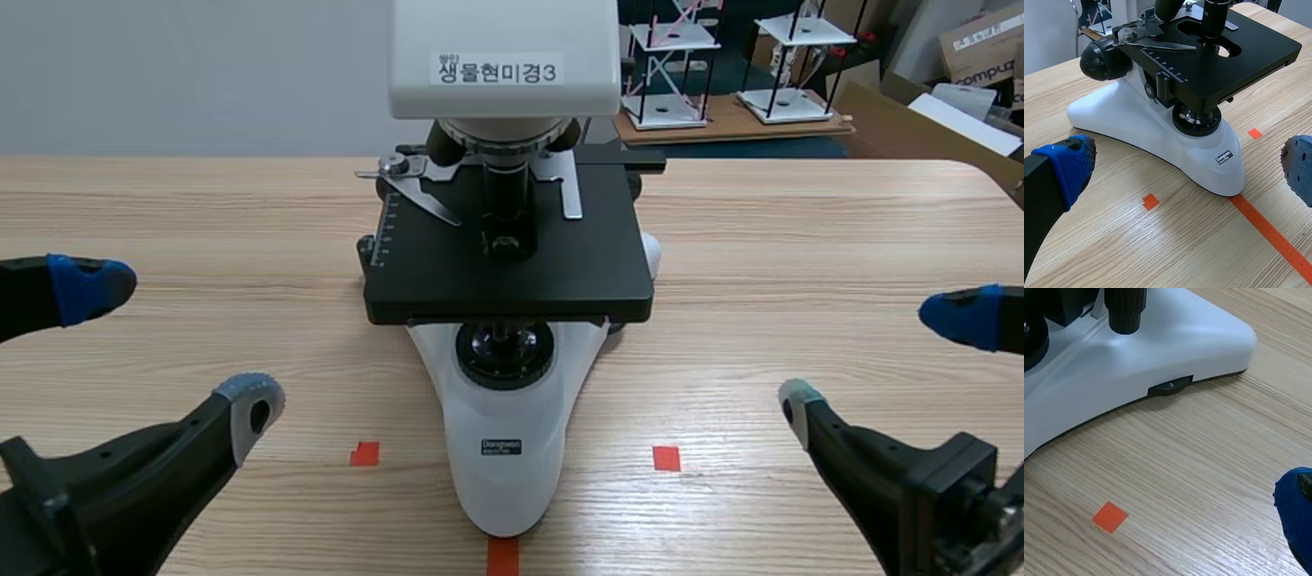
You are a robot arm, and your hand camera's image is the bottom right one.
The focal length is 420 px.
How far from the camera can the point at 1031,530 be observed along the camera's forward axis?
0.287 m

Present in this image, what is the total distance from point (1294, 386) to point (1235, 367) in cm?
6.2

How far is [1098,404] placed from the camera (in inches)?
12.53

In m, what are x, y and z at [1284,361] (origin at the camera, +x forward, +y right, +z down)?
(0.410, 0.112, -0.068)

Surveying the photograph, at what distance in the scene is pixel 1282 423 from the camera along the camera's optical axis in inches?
14.42

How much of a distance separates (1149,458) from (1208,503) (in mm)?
59

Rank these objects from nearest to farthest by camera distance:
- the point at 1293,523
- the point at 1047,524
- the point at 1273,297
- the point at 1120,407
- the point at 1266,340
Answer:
the point at 1293,523
the point at 1047,524
the point at 1120,407
the point at 1266,340
the point at 1273,297

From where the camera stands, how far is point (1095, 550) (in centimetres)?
28.3

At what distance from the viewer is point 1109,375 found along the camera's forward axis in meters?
0.306

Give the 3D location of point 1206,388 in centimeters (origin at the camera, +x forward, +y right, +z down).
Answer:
(38.0, 3.5, -3.8)

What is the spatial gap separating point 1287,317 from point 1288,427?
14.3 cm

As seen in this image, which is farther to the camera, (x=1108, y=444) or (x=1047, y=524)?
(x=1108, y=444)

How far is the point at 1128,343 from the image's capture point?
0.315 m

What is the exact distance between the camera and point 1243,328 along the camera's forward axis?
0.362 meters

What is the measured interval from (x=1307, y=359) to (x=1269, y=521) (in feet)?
0.602

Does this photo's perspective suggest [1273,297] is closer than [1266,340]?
No

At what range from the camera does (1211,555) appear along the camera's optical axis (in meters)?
0.290

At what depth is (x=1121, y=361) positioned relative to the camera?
310 millimetres

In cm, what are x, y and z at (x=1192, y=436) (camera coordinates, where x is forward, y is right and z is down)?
(34.8, 2.1, 0.4)

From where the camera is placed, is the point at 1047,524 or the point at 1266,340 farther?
the point at 1266,340

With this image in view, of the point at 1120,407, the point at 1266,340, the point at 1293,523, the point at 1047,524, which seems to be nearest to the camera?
the point at 1293,523

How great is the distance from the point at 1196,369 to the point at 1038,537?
7.25 inches

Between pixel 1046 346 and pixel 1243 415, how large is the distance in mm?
176
